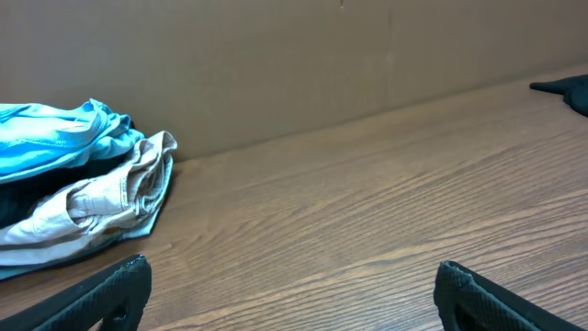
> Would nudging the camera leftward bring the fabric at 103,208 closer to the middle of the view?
Yes
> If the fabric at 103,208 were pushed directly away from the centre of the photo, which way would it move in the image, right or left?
Left
